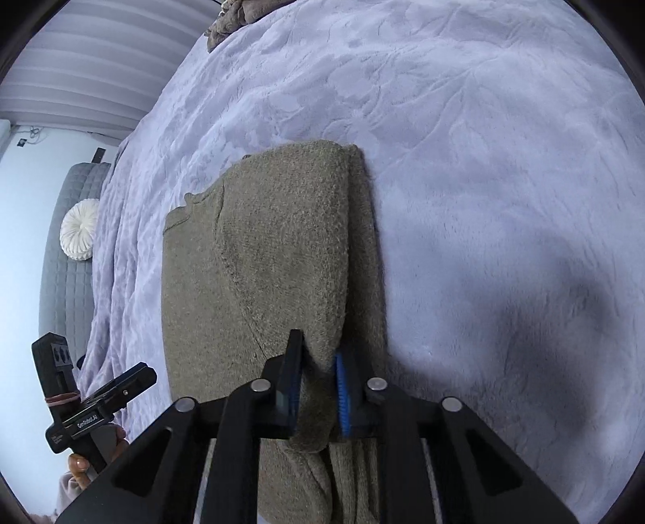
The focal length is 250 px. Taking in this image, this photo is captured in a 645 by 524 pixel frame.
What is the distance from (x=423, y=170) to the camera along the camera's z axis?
10.1 centimetres

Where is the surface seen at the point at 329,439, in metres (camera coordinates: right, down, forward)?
(0.007, 0.084, 0.105)

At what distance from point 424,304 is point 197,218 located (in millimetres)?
187

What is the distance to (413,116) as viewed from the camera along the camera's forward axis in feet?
0.34

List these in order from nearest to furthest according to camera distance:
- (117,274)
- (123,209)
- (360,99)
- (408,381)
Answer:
(408,381)
(360,99)
(117,274)
(123,209)

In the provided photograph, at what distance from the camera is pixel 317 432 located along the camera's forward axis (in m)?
0.10

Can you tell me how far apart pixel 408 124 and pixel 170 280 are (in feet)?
0.73

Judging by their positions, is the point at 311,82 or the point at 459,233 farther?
the point at 311,82

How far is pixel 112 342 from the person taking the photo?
0.60m

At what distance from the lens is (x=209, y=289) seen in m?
0.16

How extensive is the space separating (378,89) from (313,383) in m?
0.16

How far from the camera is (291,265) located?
0.12 metres

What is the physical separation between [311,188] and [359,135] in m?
0.05

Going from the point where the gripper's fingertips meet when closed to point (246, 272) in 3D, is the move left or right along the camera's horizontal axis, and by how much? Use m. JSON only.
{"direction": "left", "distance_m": 0.041}

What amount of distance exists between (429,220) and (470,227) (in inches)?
0.74

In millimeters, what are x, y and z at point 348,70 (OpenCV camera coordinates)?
(21, -131, 119)

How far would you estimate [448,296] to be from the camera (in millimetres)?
91

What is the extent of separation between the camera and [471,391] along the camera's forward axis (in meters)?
0.08

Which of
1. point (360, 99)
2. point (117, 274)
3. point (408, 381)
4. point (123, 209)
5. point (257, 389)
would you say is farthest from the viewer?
point (123, 209)

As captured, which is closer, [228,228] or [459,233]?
[459,233]

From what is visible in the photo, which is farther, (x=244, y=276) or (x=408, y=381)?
(x=244, y=276)

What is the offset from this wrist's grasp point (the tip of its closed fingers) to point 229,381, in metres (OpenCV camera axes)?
(-0.056, 0.032, 0.011)

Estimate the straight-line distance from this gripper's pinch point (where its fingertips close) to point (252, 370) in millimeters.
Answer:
42

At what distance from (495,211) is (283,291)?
105 millimetres

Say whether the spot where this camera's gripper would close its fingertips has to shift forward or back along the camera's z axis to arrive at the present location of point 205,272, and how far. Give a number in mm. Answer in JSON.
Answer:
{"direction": "forward", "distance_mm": 40}

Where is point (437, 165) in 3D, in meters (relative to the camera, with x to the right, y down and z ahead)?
(0.056, -0.050, 0.097)

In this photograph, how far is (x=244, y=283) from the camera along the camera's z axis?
13.9 cm
